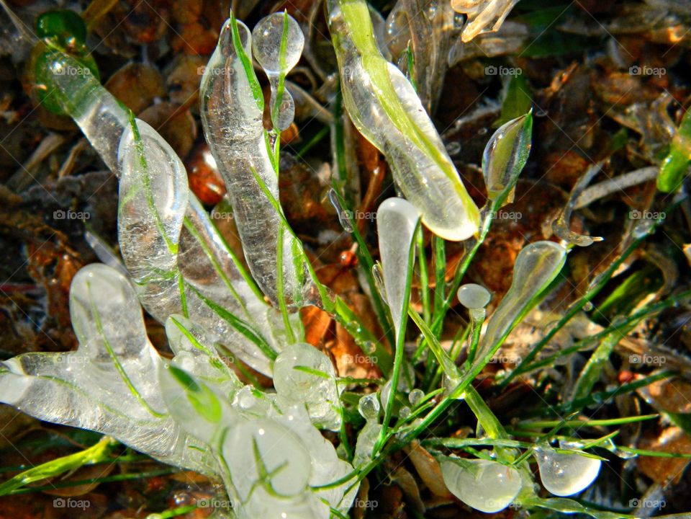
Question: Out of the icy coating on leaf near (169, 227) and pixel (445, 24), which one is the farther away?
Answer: Pixel (445, 24) is more distant.

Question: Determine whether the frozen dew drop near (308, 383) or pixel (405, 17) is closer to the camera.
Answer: It's the frozen dew drop near (308, 383).

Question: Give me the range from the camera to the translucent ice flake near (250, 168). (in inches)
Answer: Looks like 5.4in.

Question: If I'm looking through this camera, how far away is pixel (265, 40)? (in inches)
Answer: It's 5.3in away.

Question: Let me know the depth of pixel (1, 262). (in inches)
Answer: About 6.7in.

